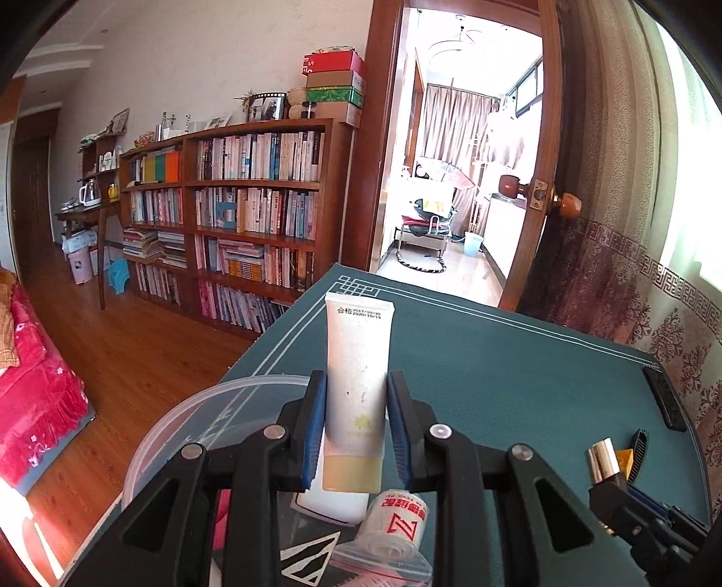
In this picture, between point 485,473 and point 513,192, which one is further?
point 513,192

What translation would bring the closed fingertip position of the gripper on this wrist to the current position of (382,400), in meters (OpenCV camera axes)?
(0.011, 0.003, -0.021)

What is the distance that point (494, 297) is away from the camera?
97.41 inches

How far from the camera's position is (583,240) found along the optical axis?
0.513 metres

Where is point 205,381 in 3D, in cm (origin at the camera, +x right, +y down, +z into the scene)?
(-68.4, 33.4, 110.5)

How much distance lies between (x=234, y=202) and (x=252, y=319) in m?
0.615

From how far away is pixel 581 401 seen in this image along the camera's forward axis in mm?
255

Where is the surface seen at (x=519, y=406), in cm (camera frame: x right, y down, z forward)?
(18.2, 10.8, 25.6)

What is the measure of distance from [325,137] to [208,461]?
3.376ft

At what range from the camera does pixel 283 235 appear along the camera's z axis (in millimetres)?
1167

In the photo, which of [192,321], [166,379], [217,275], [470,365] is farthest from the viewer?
[192,321]

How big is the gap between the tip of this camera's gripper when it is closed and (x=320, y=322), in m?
0.232

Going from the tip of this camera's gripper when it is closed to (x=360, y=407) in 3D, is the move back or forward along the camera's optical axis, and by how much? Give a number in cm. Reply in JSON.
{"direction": "back", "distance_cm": 2.5}

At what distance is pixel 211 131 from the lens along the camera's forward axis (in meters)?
0.957

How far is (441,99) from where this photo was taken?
3400 millimetres

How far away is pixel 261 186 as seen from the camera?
1.088 m

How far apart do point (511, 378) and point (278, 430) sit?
0.308m

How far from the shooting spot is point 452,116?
11.424ft

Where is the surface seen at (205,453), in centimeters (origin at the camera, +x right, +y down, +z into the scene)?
(-4.4, 4.2, 6.4)

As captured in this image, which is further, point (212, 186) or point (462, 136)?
point (462, 136)

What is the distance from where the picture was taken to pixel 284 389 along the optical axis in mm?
215

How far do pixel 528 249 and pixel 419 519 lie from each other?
480mm

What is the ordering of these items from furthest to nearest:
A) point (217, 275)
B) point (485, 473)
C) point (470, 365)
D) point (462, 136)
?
point (462, 136)
point (217, 275)
point (470, 365)
point (485, 473)

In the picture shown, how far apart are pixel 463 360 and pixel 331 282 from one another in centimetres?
24.3

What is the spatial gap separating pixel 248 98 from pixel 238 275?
2.972 feet

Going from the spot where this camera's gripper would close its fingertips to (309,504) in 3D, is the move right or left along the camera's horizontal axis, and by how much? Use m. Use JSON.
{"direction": "left", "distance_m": 0.027}

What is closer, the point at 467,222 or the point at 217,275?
the point at 217,275
